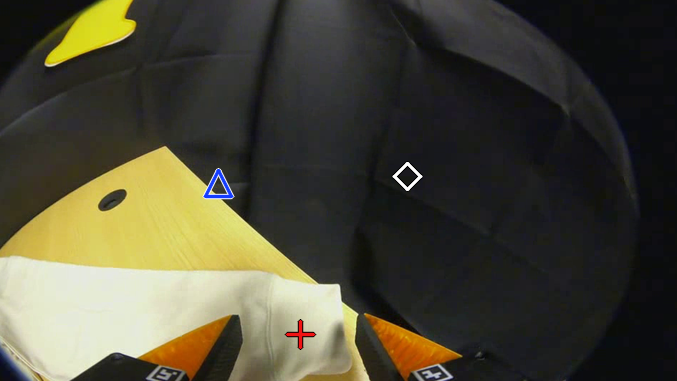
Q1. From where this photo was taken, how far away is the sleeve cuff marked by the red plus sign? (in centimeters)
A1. about 12.2 cm

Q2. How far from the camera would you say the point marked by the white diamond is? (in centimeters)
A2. about 38.1 cm

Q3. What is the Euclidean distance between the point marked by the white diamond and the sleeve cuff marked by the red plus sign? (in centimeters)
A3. about 32.5 cm

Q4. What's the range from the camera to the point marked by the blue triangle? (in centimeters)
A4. about 45.1 cm

